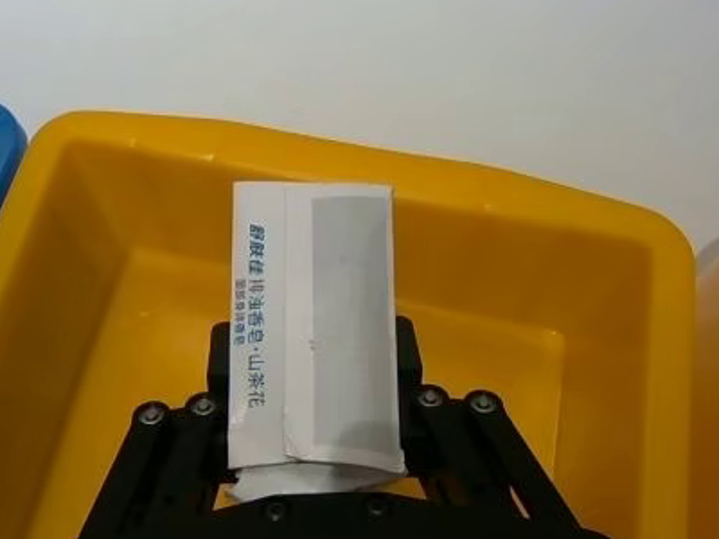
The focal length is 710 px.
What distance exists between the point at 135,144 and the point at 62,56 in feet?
0.44

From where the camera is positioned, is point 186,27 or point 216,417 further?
point 186,27

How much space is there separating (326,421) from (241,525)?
0.03 meters

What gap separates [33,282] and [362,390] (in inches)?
3.96

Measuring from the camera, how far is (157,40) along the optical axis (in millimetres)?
307

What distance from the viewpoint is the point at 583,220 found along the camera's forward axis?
19.4cm

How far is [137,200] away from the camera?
0.709 feet

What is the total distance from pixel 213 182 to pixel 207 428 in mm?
83

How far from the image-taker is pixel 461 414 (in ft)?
0.51

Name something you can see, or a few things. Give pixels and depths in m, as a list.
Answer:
- cream carton [315, 333]: 0.149 m

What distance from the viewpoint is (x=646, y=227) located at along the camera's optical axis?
194mm

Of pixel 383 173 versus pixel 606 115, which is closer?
pixel 383 173

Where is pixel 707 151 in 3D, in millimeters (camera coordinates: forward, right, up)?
(297, 138, 47)

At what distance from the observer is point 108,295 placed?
9.18 inches

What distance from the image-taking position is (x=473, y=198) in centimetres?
19.4

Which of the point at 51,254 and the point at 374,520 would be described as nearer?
the point at 374,520

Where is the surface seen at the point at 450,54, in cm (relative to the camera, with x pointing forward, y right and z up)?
(31.8, 3.9, 9.5)

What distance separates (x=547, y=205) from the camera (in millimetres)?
194
